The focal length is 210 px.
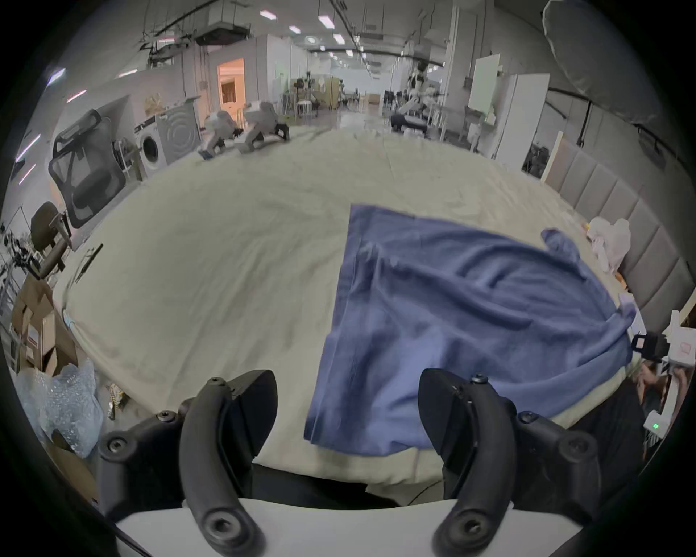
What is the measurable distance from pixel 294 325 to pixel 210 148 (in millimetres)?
762

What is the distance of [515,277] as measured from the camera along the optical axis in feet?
0.764

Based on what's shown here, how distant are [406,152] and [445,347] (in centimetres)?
63.5

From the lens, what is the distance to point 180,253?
238mm

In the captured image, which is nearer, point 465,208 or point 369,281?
point 369,281

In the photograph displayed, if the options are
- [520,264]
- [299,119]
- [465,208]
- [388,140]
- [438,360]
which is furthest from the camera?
[299,119]

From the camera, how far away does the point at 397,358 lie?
0.548 feet

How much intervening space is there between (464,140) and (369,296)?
5.371 m

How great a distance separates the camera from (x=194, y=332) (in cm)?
16.8

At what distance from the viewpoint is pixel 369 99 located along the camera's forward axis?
17.322 feet

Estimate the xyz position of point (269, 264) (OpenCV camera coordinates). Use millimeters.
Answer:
(-93, -17, 230)

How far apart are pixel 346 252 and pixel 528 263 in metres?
0.299

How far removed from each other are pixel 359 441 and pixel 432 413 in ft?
0.252

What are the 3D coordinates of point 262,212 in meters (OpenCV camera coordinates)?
(-0.136, -0.106, 0.299)

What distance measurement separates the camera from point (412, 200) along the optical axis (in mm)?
346

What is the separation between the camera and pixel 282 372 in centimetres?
15.6

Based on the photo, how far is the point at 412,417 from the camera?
13.4 cm

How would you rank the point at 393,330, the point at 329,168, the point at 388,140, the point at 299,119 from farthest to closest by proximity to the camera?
the point at 299,119, the point at 388,140, the point at 329,168, the point at 393,330

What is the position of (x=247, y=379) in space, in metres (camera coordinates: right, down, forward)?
(-0.048, 0.048, 0.083)

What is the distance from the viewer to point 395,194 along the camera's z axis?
0.358 metres

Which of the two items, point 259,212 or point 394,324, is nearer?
point 394,324

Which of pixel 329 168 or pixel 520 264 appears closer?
pixel 520 264

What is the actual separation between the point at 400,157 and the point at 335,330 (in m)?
0.563
